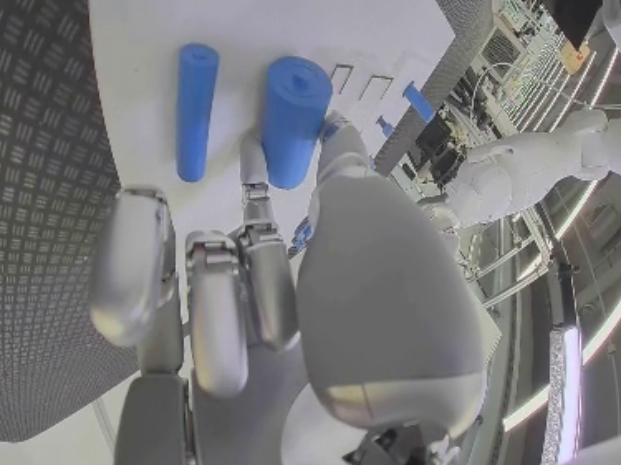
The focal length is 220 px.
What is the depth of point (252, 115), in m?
0.12
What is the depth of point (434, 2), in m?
0.16
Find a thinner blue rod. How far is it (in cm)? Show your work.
Location: (196, 110)
Endpoints: (188, 181), (199, 46)
Size in pixels = √((199 − 188)² + (181 − 46)²) = 135 px
Real size ≈ 4.8 cm
Distance from the camera = focal length × real size / size in pixels = 220 × 4.8 / 135 = 7.8 cm
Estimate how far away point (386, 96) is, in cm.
22.6
